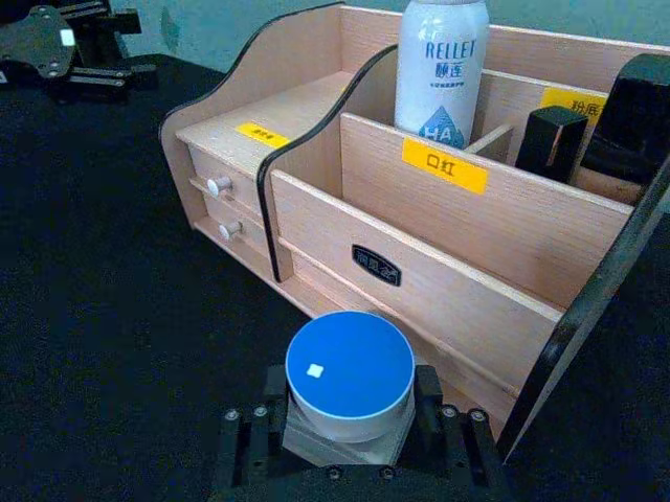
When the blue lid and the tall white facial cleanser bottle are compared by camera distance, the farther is the tall white facial cleanser bottle.
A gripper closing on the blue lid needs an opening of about 4.7 cm.
